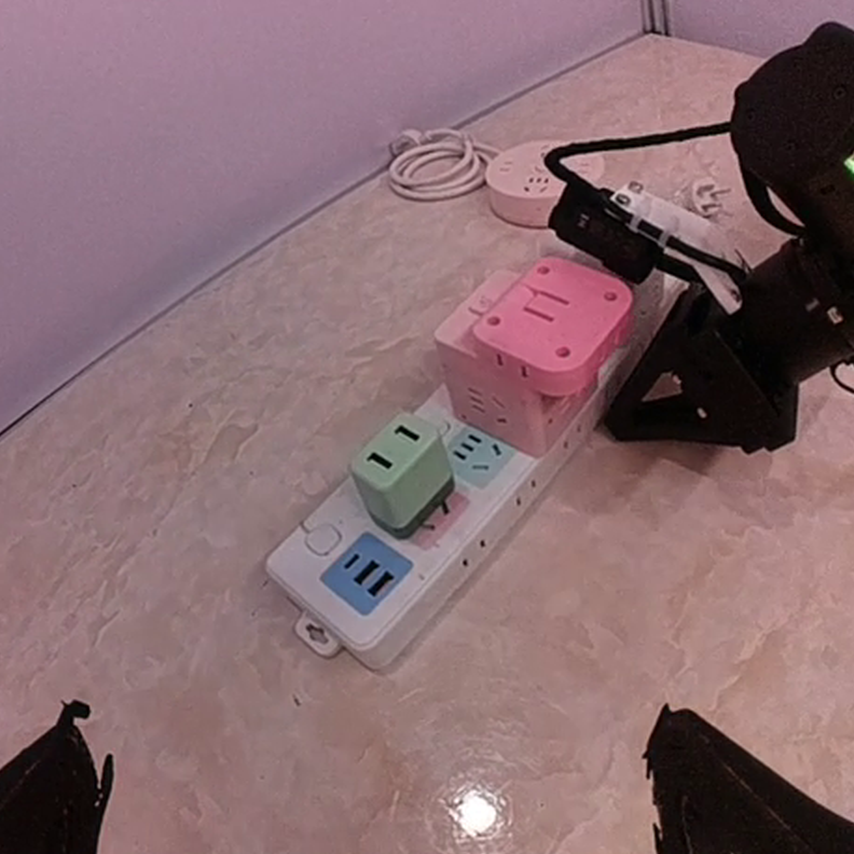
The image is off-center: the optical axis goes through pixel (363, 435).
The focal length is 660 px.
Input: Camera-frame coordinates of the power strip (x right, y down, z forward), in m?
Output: (0.016, 0.088, 0.288)
